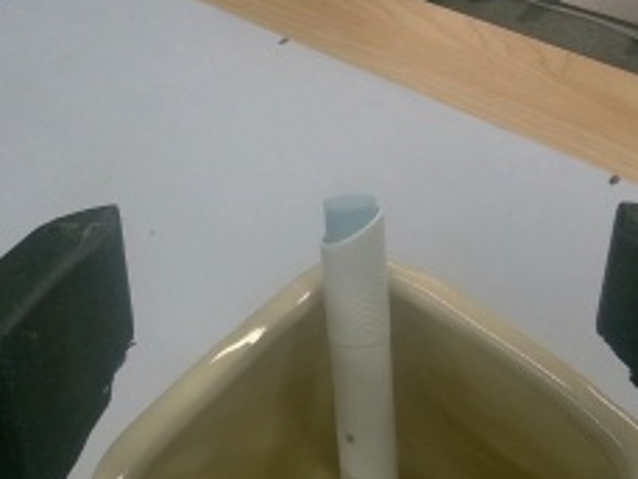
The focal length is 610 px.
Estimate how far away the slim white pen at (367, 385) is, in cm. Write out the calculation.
True span ~ 1.1 cm
Endpoints: (335, 387), (391, 384)
Span in the image = sqrt((391 - 335)**2 + (387 - 384)**2) = 56 px
Distance from the camera = focal length * true span / span in the image = 610 * 1.1 / 56 = 12.0 cm
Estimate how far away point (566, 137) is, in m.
0.322
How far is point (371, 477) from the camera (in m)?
0.126
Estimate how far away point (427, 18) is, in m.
0.394
